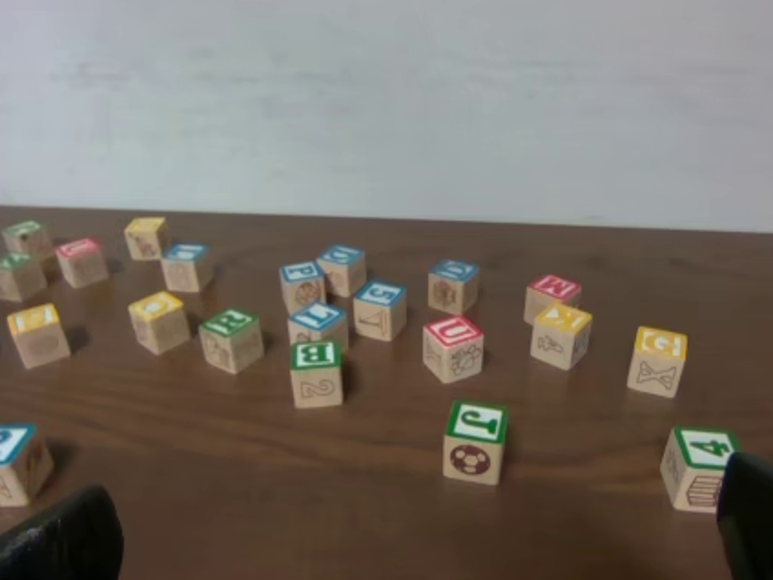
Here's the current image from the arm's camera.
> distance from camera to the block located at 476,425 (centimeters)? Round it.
31 centimeters.
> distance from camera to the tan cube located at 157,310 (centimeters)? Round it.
42 centimeters.
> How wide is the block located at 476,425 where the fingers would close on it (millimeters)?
30 millimeters.
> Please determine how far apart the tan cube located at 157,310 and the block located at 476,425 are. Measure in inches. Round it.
10 inches.
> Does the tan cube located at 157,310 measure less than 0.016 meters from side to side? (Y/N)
N.
